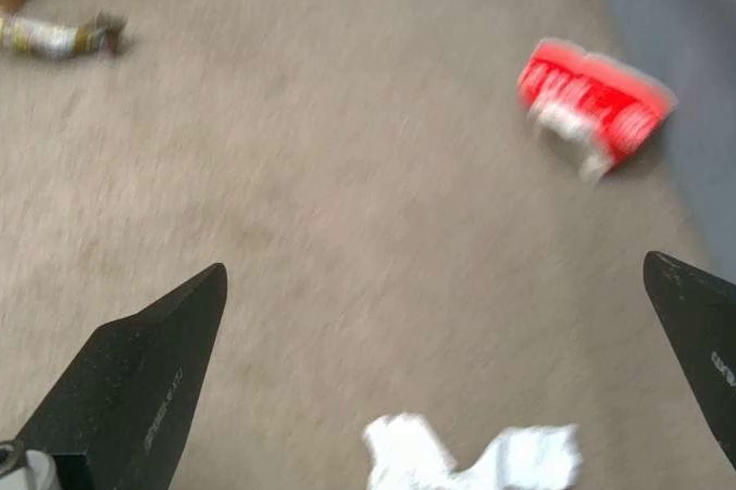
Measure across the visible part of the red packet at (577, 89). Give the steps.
Actual span ≈ 16.7 cm
Edge pixels: (534, 51), (640, 145)
Span in pixels = √((640 - 534)² + (145 - 51)²) = 142 px
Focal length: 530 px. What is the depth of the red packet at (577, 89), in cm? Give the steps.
Distance from the camera = focal length · actual span / span in pixels = 530 · 16.7 / 142 = 62.3 cm
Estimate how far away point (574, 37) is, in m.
0.731
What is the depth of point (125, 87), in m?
0.695
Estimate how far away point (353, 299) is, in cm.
49.1
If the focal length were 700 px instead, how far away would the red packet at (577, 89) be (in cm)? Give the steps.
Distance from the camera = focal length · actual span / span in pixels = 700 · 16.7 / 142 = 82.3 cm
